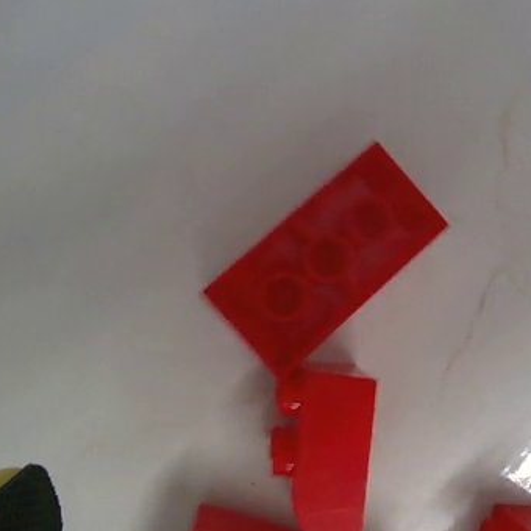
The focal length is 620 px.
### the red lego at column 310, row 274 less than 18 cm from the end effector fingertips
Yep

